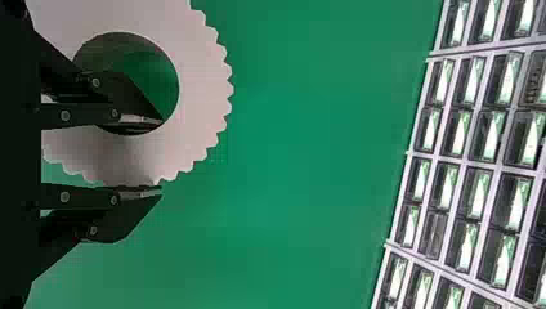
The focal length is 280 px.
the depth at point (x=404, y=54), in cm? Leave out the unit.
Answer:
43.6
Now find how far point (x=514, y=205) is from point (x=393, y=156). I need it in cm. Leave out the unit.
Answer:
16.9
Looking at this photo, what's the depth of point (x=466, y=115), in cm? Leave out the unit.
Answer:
41.0
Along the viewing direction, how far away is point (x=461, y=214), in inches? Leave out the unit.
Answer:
15.8
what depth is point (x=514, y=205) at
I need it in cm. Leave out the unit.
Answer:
35.4
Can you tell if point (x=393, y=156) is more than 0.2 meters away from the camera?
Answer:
Yes.
